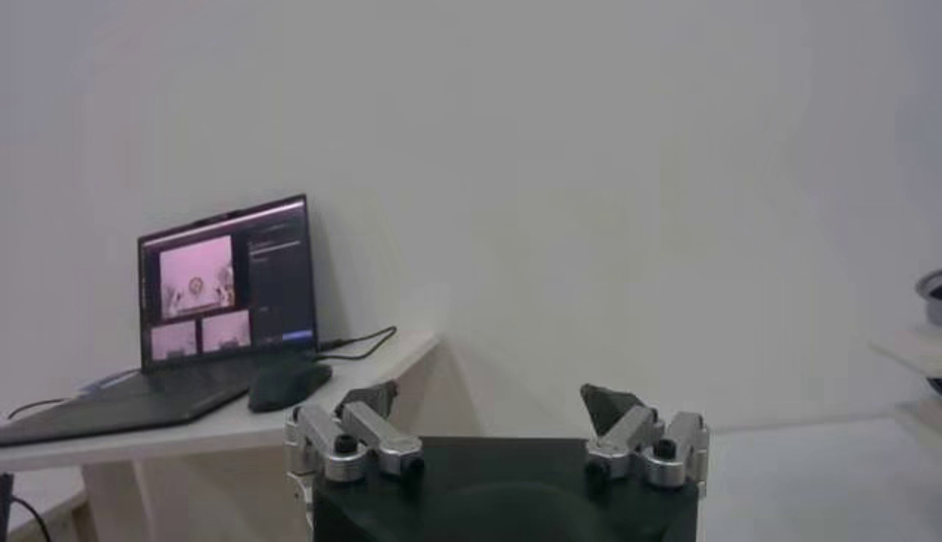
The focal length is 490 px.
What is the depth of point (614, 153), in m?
0.665
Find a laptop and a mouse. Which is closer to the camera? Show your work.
Laptop: at (224, 268), depth: about 78.5 cm
Mouse: at (286, 383), depth: about 49.0 cm
Comparison: 49.0 < 78.5
Closer: mouse
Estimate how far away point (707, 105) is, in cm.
63.2
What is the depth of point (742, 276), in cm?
64.4
